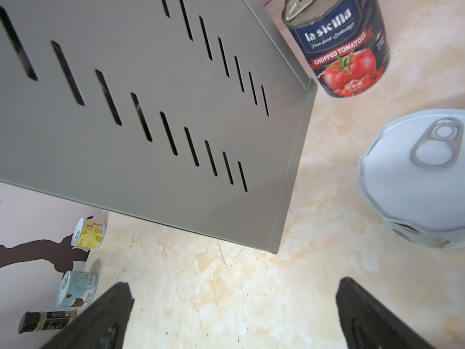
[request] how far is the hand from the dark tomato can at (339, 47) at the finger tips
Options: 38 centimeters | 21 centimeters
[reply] 21 centimeters
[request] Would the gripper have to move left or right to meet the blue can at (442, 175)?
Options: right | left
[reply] right
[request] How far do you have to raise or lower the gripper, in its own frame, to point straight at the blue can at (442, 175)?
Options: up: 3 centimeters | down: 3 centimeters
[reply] up: 3 centimeters
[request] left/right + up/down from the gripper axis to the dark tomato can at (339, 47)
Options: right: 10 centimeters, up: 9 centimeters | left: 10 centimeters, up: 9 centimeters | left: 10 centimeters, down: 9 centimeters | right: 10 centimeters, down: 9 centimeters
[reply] right: 10 centimeters, up: 9 centimeters
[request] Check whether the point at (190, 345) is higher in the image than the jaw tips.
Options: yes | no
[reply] no
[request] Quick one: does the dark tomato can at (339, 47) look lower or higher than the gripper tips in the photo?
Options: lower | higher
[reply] higher
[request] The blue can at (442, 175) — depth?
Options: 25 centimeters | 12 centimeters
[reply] 12 centimeters
